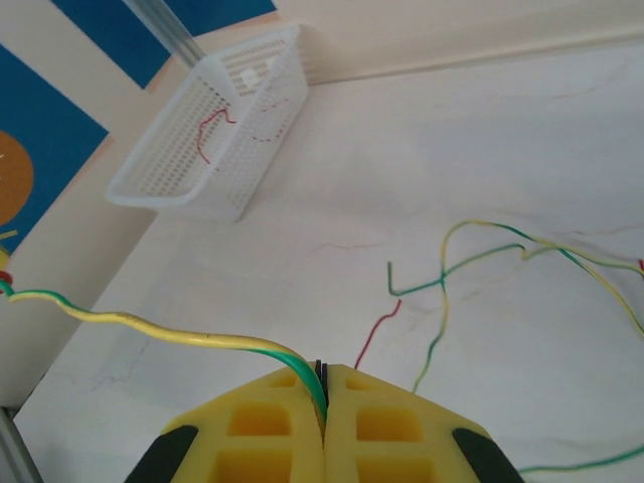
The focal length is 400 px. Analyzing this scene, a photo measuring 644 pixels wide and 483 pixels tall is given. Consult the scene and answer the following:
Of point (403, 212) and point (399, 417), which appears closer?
point (399, 417)

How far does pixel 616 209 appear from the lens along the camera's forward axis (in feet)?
1.057

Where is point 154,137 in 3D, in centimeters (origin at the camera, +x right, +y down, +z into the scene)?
(-28.7, -18.1, 68.2)

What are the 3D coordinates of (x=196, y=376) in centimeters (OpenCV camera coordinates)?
(-14.5, 15.9, 46.2)

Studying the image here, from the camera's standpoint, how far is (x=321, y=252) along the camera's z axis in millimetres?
467

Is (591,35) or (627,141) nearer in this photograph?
(627,141)

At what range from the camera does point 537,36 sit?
0.465 metres

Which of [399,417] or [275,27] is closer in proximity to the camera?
[399,417]

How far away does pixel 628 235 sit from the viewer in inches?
12.08

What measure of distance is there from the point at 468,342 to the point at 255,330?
0.235 metres

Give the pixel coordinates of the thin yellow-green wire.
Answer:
(201,340)

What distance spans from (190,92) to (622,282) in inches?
27.83

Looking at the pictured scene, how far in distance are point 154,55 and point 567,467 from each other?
2.835 ft

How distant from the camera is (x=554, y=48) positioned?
45.6cm

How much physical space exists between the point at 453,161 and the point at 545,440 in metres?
0.282

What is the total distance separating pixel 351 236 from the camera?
0.454 metres

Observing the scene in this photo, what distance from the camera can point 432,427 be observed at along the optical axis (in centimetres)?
6.4

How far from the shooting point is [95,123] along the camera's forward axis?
0.700 metres
